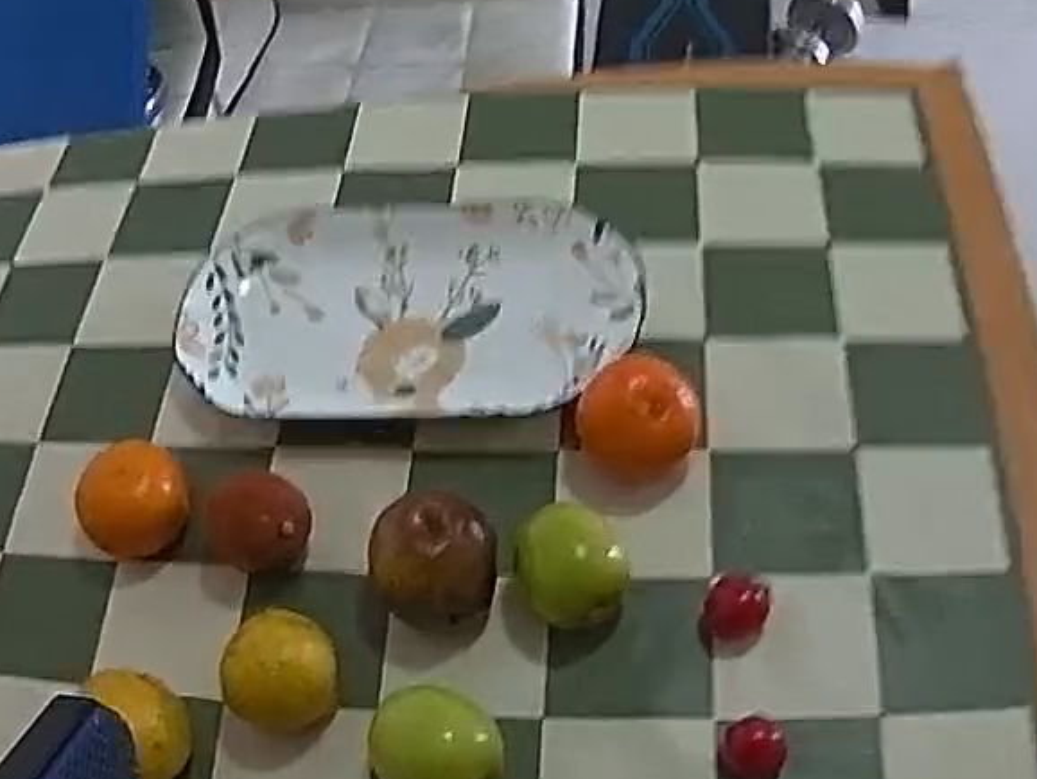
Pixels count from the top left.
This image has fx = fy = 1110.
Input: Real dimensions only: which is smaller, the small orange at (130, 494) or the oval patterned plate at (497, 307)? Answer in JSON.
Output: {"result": "small orange"}
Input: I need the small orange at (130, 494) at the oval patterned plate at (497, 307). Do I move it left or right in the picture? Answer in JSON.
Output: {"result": "right"}
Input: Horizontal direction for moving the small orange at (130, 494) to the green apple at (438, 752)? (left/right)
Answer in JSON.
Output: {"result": "right"}
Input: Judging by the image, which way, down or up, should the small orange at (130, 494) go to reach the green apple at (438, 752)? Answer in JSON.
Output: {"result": "down"}
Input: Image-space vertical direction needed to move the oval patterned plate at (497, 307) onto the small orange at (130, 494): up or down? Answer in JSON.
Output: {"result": "down"}
